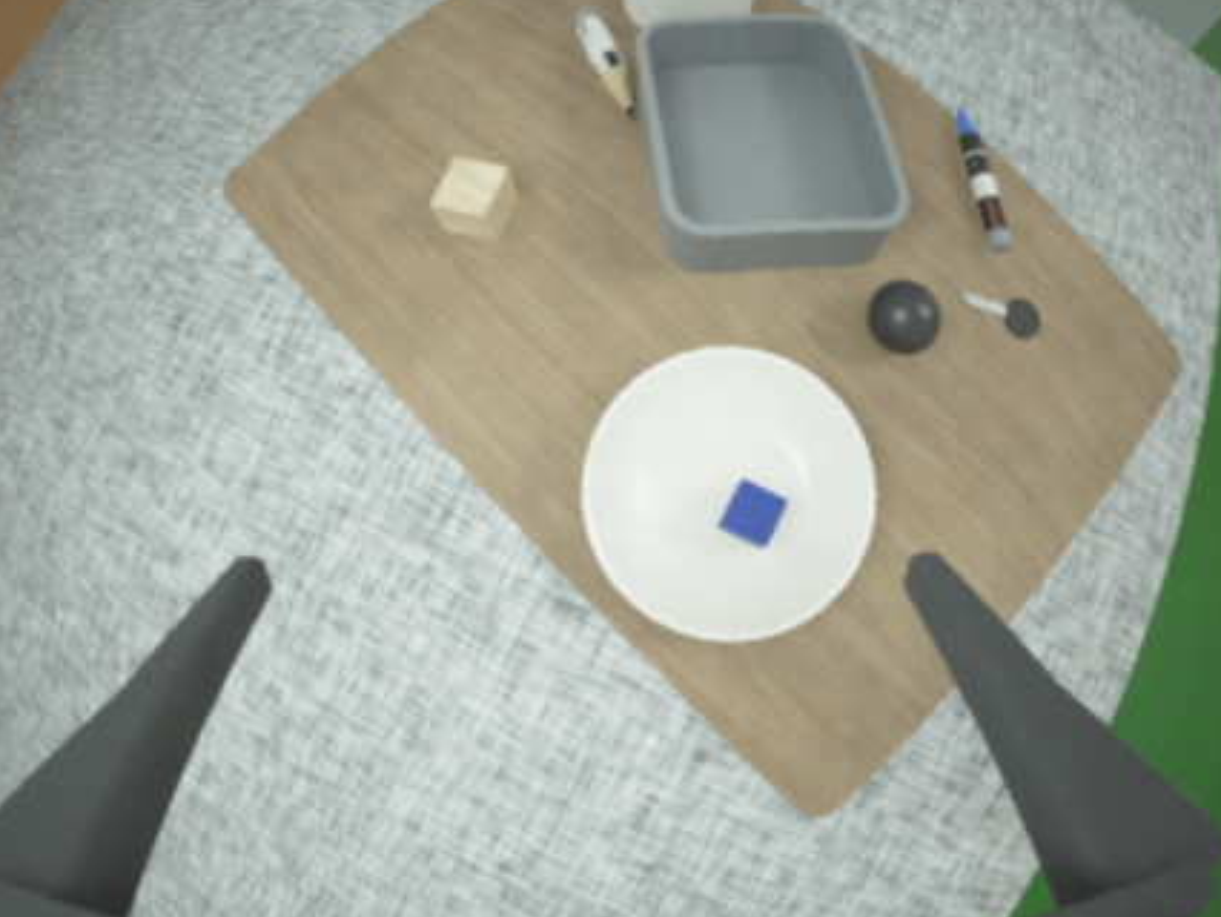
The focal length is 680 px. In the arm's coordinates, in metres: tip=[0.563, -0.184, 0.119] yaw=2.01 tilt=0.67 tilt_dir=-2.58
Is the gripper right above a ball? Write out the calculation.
Ball: at (904, 316)
Going straight down, the gripper lands at: (629, 575)
Error right in the picture ≈ 0.135 m
Error up in the picture ≈ 0.121 m
Picture right, in the arm's axes = (cos(yaw), sin(yaw)) = (cos(2.01), sin(2.01)) = (-0.425, 0.905)
Picture up, in the arm's axes = (-sin(yaw), cos(yaw)) = (-0.905, -0.425)
Move = error right × picture right + error up × picture up = 0.135 × (-0.425, 0.905) + 0.121 × (-0.905, -0.425) = (-0.167, 0.071) m
Goal = tip + move = (0.563, -0.184) + (-0.167, 0.071) = (0.396, -0.113) m
Distance to move = √((-0.167)² + 0.071²) = 0.181 m
Lined up (within 0.02 m)? 0.181 ≥ 0.02, so no
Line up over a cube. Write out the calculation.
Cube: at (474, 199)
Going straight down, the gripper lands at: (629, 575)
Error right in the picture ≈ -0.079 m
Error up in the picture ≈ 0.193 m
Picture right, in the arm's axes = (cos(yaw), sin(yaw)) = (cos(2.01), sin(2.01)) = (-0.425, 0.905)
Picture up, in the arm's axes = (-sin(yaw), cos(yaw)) = (-0.905, -0.425)
Move = error right × picture right + error up × picture up = -0.079 × (-0.425, 0.905) + 0.193 × (-0.905, -0.425) = (-0.141, -0.154) m
Goal = tip + move = (0.563, -0.184) + (-0.141, -0.154) = (0.422, -0.338) m
Distance to move = √((-0.141)² + (-0.154)²) = 0.209 m
Lined up before the move (within 0.02 m)? 0.209 ≥ 0.02, so no
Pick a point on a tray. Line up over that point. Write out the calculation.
Tray: at (766, 144)
Going straight down, the gripper lands at: (629, 575)
Error right in the picture ≈ 0.081 m
Error up in the picture ≈ 0.244 m
Picture right, in the arm's axes = (cos(yaw), sin(yaw)) = (cos(2.01), sin(2.01)) = (-0.425, 0.905)
Picture up, in the arm's axes = (-sin(yaw), cos(yaw)) = (-0.905, -0.425)
Move = error right × picture right + error up × picture up = 0.081 × (-0.425, 0.905) + 0.244 × (-0.905, -0.425) = (-0.255, -0.030) m
Goal = tip + move = (0.563, -0.184) + (-0.255, -0.030) = (0.308, -0.214) m
Distance to move = √((-0.255)² + (-0.030)²) = 0.257 m
Lined up before the move (within 0.02 m)? 0.257 ≥ 0.02, so no
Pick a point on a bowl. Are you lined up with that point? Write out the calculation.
Bowl: at (689, 477)
Going straight down, the gripper lands at: (629, 575)
Error right in the picture ≈ 0.029 m
Error up in the picture ≈ 0.047 m
Picture right, in the arm's axes = (cos(yaw), sin(yaw)) = (cos(2.01), sin(2.01)) = (-0.425, 0.905)
Picture up, in the arm's axes = (-sin(yaw), cos(yaw)) = (-0.905, -0.425)
Move = error right × picture right + error up × picture up = 0.029 × (-0.425, 0.905) + 0.047 × (-0.905, -0.425) = (-0.055, 0.006) m
Goal = tip + move = (0.563, -0.184) + (-0.055, 0.006) = (0.508, -0.178) m
Distance to move = √((-0.055)² + 0.006²) = 0.055 m
Lined up (within 0.02 m)? 0.055 ≥ 0.02, so no
